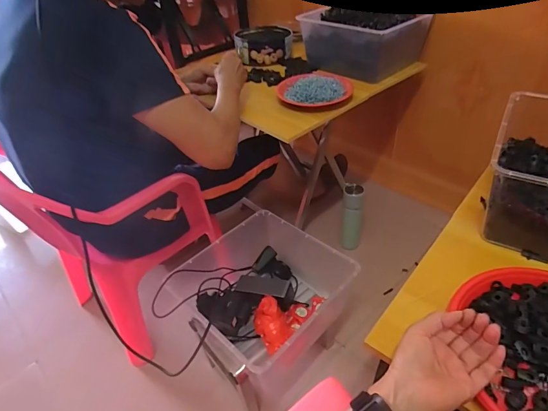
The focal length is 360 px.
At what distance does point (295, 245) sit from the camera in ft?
2.91

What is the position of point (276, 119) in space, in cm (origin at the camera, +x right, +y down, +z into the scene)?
(0.7, -21.1, 89.1)

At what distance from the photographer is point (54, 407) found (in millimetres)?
1108

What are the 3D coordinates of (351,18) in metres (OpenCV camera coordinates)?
(0.232, -0.553, 1.060)

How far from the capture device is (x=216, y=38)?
1.67 metres

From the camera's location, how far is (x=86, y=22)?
0.73m

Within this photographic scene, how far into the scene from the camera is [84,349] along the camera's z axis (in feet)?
3.75

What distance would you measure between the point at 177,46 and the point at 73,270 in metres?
0.90

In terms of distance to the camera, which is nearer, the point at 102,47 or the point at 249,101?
the point at 102,47

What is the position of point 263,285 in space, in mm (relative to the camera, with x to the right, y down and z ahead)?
(-26, 206, 940)

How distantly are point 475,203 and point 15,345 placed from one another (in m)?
1.28

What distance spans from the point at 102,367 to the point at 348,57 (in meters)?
1.19

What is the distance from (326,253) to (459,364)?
0.43 meters

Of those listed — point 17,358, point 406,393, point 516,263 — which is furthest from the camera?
point 17,358

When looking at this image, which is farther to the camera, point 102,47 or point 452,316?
point 102,47

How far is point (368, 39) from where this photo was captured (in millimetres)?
933

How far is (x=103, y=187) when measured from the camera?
0.92 m

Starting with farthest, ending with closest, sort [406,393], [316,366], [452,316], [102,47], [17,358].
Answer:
1. [17,358]
2. [316,366]
3. [102,47]
4. [452,316]
5. [406,393]

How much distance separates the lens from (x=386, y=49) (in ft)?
3.11

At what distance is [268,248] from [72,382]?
0.76m

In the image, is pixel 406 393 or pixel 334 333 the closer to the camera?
pixel 406 393

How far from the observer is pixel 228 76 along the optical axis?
0.87 m

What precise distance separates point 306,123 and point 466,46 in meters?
0.62
